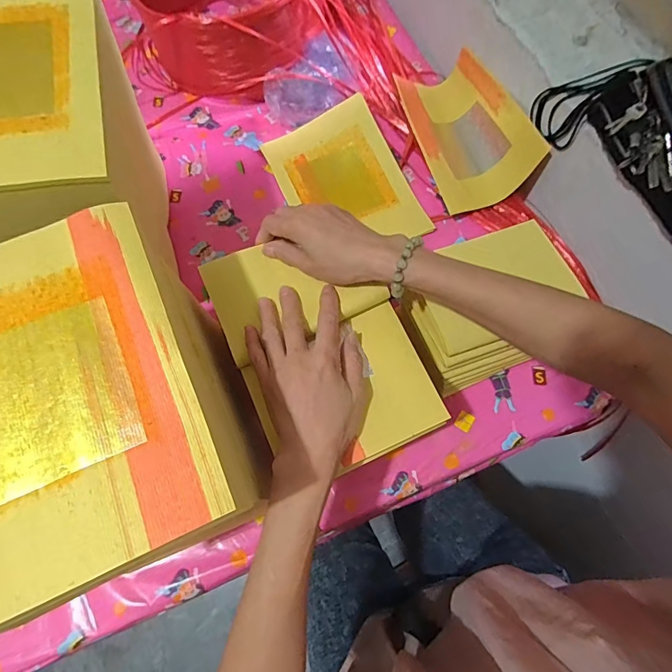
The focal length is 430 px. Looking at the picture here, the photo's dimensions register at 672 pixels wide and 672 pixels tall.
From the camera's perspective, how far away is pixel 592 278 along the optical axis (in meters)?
0.534

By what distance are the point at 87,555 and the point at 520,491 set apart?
0.903m

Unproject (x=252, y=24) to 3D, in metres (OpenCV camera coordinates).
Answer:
(-0.108, -0.404, 0.553)

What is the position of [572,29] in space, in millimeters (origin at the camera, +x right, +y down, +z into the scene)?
(289, -374, 520)

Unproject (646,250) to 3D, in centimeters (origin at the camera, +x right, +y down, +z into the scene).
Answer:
(32.9, -9.1, 45.0)

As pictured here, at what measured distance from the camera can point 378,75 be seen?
2.057 ft

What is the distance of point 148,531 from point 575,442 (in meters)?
0.678

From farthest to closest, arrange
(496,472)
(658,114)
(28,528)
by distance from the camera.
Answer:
(496,472) > (658,114) > (28,528)

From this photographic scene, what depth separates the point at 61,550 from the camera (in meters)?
0.228

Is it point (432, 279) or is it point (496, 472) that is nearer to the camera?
point (432, 279)

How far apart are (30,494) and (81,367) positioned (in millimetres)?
76

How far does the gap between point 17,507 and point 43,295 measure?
0.133m

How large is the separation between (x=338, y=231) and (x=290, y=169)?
0.279 m

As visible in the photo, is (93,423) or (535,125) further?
(535,125)

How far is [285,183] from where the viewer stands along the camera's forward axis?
0.603 metres

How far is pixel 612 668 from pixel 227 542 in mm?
347

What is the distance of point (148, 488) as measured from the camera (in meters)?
0.241

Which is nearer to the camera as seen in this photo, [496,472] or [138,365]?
[138,365]

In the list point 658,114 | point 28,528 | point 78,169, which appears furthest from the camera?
point 658,114

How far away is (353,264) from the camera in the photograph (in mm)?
374

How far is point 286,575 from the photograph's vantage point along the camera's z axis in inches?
12.42

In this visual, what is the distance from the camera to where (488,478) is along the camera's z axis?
3.424 feet

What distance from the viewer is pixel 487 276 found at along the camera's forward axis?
1.176 feet
